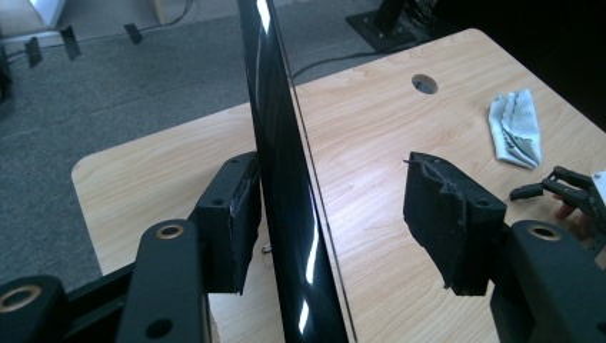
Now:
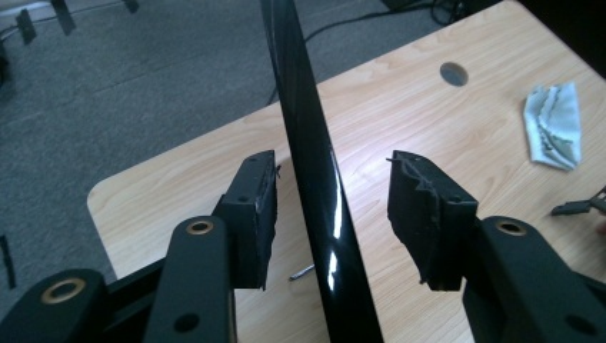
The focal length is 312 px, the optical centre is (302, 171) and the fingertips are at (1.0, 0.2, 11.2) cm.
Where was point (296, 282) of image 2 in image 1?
[268, 255]
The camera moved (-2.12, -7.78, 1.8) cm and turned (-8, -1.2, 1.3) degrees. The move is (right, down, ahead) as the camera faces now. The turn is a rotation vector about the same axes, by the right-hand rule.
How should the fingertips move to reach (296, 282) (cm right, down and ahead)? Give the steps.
In image 1: (268, 255)
Lens distortion: small
Corrected for the turn = (268, 255) rotated by (8, 1.2, -1.3) degrees = (277, 210)
Disparity in y = 210 - 282 = -72 px
Pixels from centre = 210 - 171 = 39 px
Depth = (focal length * move down - pixels from centre * move ahead) / disparity = (312 * (-7.78) - 39 * 1.8) / (-72) = (-2427.36 - 70.2) / (-72) = -2497.56 / (-72) = 34.7 cm
Right of the camera = (x - centre x) * depth / focal length = (296 - 302) * 34.7 / 312 = -0.7 cm
Down from the camera = (y - centre y) * depth / focal length = (282 - 171) * 34.7 / 312 = 12.3 cm
Offset = (right, down, depth) - fingertips = (-0.7, 12.3, 34.7) - (1.0, 0.2, 11.2) = (-1.7, 12.1, 23.5) cm
Is that point where the fingertips would close? no
